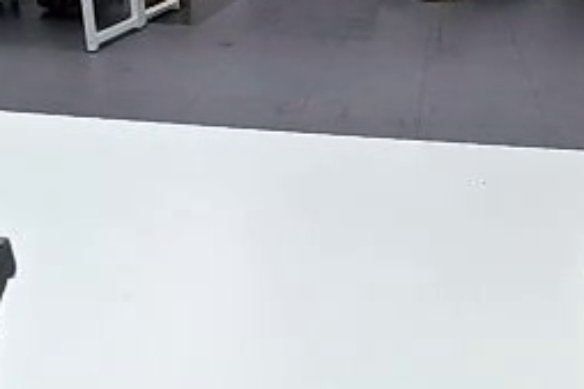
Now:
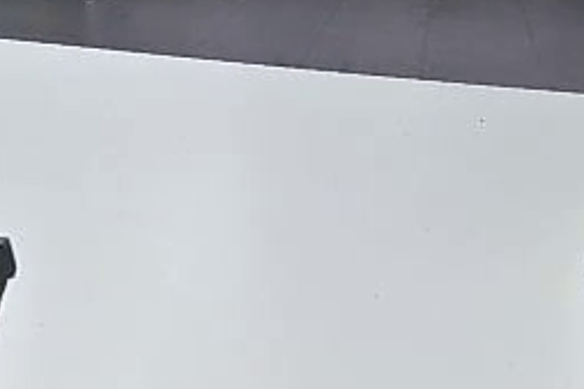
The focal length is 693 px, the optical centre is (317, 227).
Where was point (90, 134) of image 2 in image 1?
[98, 207]
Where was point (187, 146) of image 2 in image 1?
[194, 216]
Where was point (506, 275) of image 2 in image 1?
[518, 345]
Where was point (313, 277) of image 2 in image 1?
[324, 352]
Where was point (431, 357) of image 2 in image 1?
out of view
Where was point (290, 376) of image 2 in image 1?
out of view
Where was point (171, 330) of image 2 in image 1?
out of view
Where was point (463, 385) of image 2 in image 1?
out of view
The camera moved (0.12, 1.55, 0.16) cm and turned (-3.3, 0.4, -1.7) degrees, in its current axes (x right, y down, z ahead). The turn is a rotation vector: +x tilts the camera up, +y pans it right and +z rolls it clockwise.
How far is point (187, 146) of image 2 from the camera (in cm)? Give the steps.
Match in image 1: (194, 216)
Lens distortion: small
With the camera's turn undone = (194, 216) rotated by (3.3, -0.4, 1.7) degrees = (190, 172)
Shift in y = 172 − 146 = 26 px
Pixels from centre = 172 − 227 = -55 px
Depth = (focal length × move down − pixels from centre × move ahead) / shift = (693 × 1.55 − (-55) × 0.16) / 26 = (1074.15 − (-8.8)) / 26 = 1082.95 / 26 = 41.7 cm
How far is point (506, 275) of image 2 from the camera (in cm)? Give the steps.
Match in image 1: (518, 345)
Lens distortion: small
With the camera's turn undone = (518, 345) rotated by (3.3, -0.4, 1.7) degrees = (508, 310)
Shift in y = 310 − 275 = 35 px
Pixels from centre = 310 − 227 = 83 px
Depth = (focal length × move down − pixels from centre × move ahead) / shift = (693 × 1.55 − 83 × 0.16) / 35 = (1074.15 − 13.28) / 35 = 1060.87 / 35 = 30.3 cm
